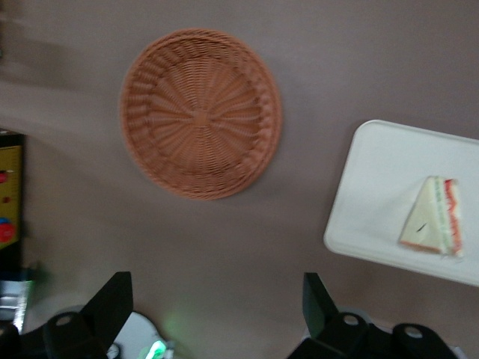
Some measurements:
> Looking at this frame, how far are the fingertips from the basket at (200,111)?
Around 43.0 cm
